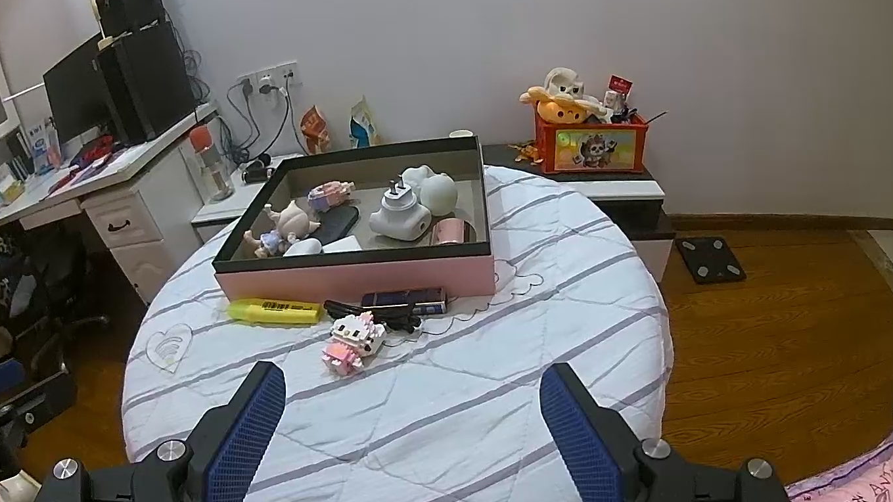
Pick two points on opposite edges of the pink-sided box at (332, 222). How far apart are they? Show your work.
Real size: about 29.8 cm
Opposite edges: (235, 228), (487, 215)
Size in the image = sqrt((487 - 235)^2 + (228 - 215)^2) = 252 px
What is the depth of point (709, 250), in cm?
130.6
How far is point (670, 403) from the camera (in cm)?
91.3
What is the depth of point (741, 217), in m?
1.346
